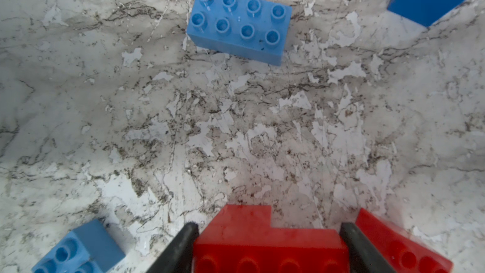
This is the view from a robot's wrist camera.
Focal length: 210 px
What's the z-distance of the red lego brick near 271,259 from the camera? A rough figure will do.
About 3 inches.
